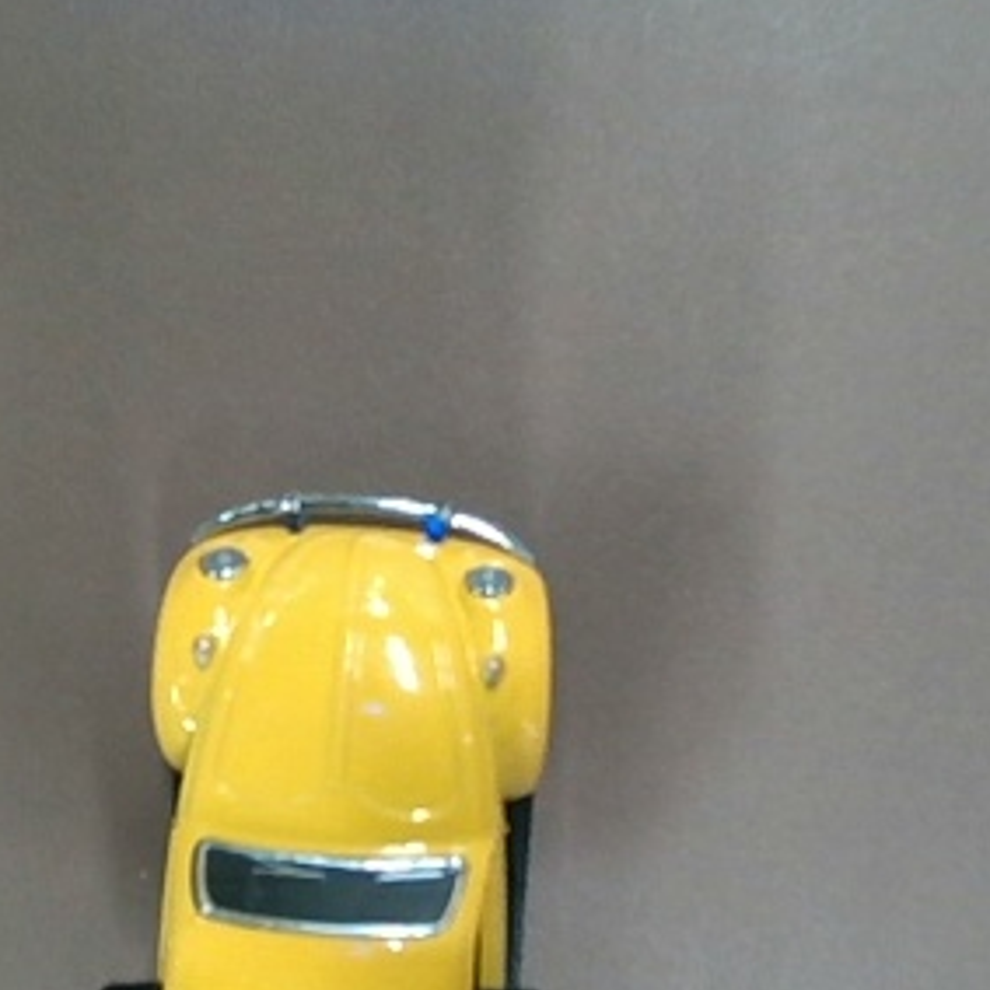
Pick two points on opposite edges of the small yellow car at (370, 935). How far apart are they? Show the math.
Actual size ~ 3.9 cm
Edges: (161, 934), (510, 936)
Apparent size = sqrt((510 - 161)**2 + (936 - 934)**2) = 349 px
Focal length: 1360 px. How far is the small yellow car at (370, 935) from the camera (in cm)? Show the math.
Distance = focal length * actual size / apparent size = 1360 * 3.9 / 349 = 15.2 cm
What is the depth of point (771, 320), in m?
0.168
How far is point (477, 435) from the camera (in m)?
0.171
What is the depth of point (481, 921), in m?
0.148
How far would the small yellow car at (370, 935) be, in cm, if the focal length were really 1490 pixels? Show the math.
Distance = focal length * actual size / apparent size = 1490 * 3.9 / 349 = 16.7 cm
